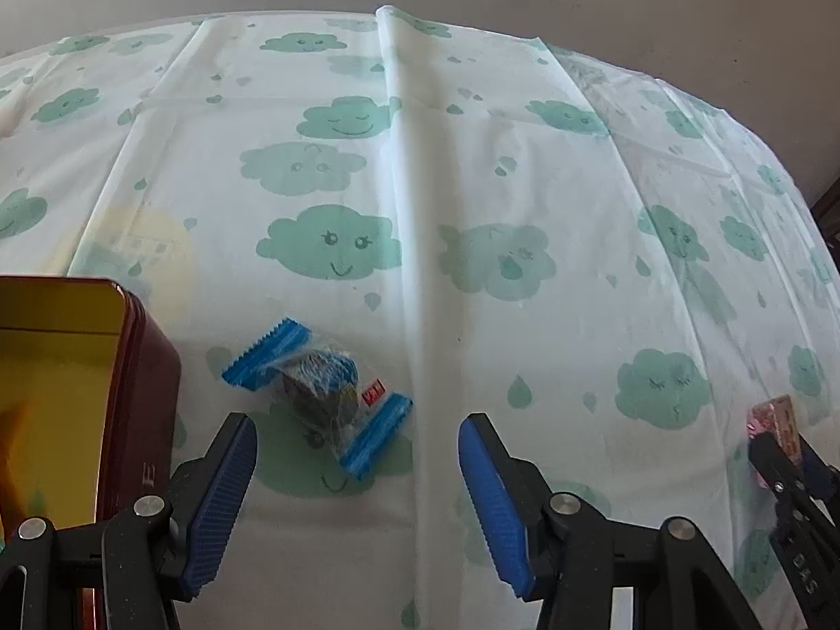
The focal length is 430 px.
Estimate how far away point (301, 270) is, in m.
0.191
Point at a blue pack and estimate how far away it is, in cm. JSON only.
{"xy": [357, 416], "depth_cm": 15.0}
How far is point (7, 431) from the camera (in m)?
0.140
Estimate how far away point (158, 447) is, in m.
0.134
